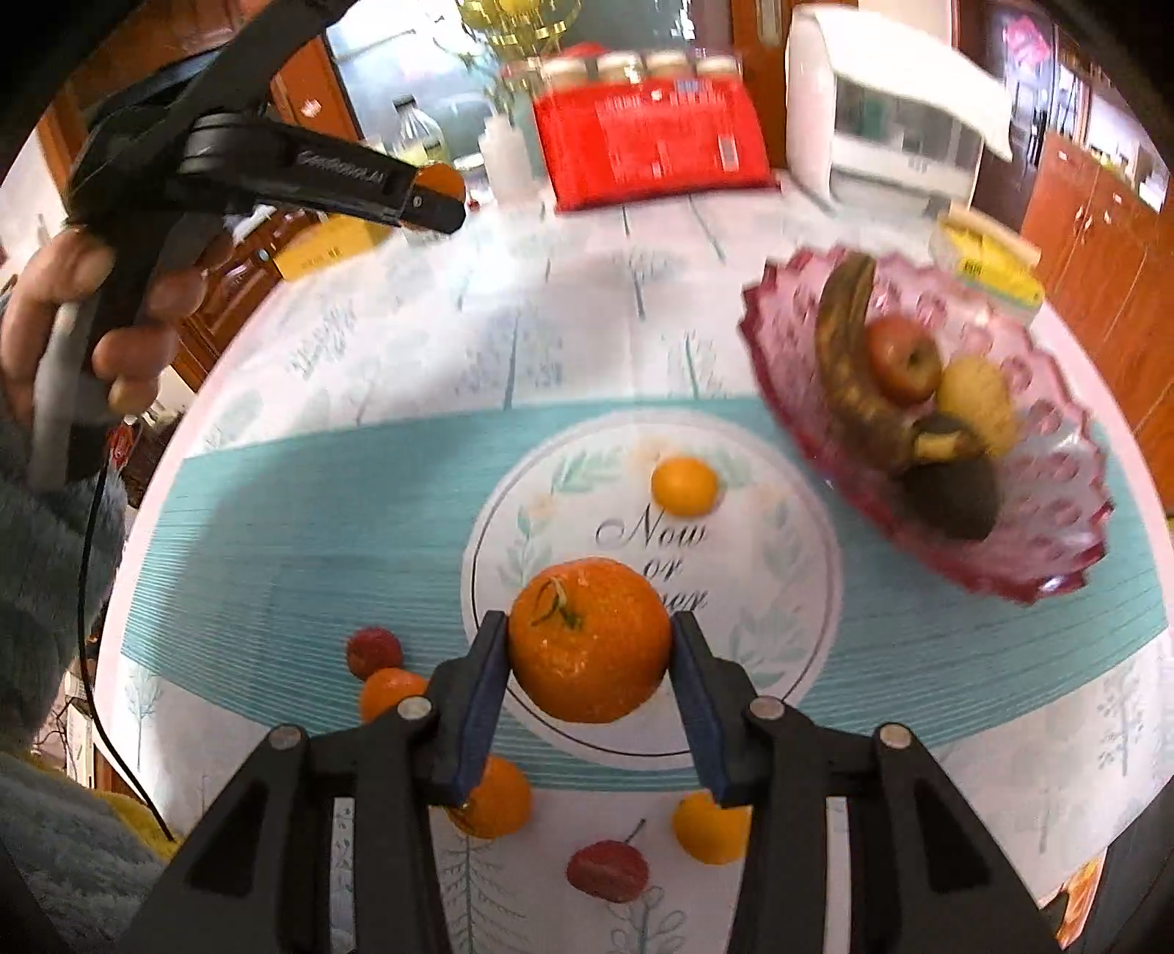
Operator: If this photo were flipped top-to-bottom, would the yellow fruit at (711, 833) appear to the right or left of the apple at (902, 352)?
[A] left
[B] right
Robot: A
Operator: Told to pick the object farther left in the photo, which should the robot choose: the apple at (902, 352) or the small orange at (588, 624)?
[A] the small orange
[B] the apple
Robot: A
